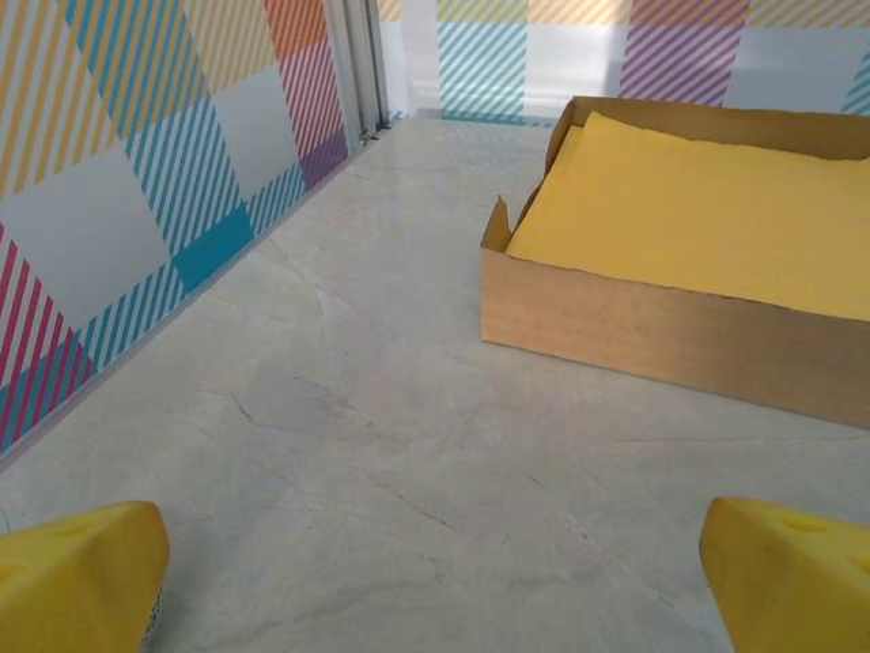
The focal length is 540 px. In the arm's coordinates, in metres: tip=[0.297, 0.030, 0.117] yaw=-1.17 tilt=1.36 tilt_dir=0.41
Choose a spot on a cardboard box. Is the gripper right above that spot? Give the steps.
Cardboard box: pixel (744, 350)
Going straight down, the gripper lands: below the image
Gap right in the image: about 0.127 m
Gap up in the image: about 0.115 m
Image right, in the arm's axes = (cos(yaw), sin(yaw)) = (cos(-1.17), sin(-1.17)) = (0.390, -0.921)
Image up, in the arm's axes = (-sin(yaw), cos(yaw)) = (0.921, 0.390)
Move = gap right * image right + gap up * image up = 0.127 * (0.390, -0.921) + 0.115 * (0.921, 0.390) = (0.155, -0.072) m
Goal = tip + move = (0.297, 0.030) + (0.155, -0.072) = (0.452, -0.042) m
Distance to move = sqrt(0.155^2 + (-0.072)^2) = 0.171 m
Lined up (within 0.02 m)? 0.171 >= 0.02, so no
